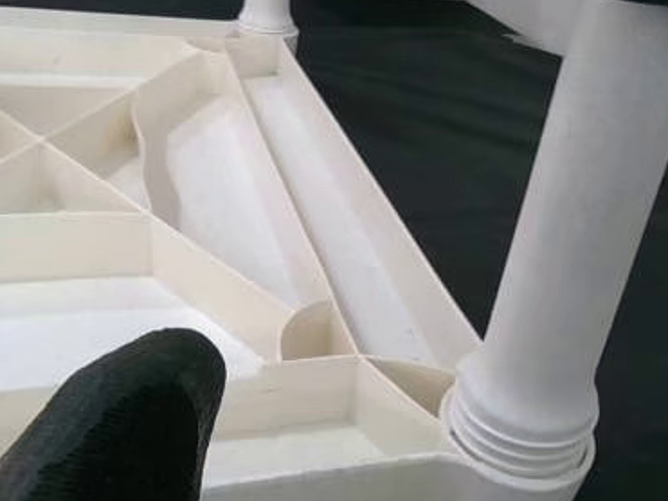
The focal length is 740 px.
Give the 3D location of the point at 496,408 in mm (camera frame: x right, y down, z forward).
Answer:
(55, 54, 246)

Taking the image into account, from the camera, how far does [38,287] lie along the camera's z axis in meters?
0.334

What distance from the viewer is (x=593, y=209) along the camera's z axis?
20.9cm

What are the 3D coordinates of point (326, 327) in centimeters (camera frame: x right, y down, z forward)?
(-0.3, 3.2, 30.6)

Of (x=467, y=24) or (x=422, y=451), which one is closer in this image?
(x=422, y=451)

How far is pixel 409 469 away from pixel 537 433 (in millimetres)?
45

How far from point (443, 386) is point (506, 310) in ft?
0.165

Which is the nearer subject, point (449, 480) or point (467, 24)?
point (449, 480)

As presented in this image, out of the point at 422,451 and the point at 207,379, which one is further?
the point at 422,451

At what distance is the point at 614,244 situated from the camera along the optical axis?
21.2 cm

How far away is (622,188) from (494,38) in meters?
0.725

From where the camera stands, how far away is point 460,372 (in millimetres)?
263

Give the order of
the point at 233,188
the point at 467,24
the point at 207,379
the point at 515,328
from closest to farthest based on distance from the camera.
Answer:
1. the point at 207,379
2. the point at 515,328
3. the point at 233,188
4. the point at 467,24

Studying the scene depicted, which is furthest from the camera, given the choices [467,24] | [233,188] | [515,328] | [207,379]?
[467,24]

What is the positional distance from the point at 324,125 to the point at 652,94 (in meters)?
0.313

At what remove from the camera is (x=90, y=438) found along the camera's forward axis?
72mm

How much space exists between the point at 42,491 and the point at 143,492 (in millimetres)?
12

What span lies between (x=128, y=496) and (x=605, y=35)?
174 millimetres

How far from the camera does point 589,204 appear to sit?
20.9cm

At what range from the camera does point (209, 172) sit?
1.502ft

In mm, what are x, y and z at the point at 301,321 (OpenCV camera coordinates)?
(-13, 29, 299)

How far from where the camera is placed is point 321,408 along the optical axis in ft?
0.911

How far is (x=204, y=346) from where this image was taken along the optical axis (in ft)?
0.324
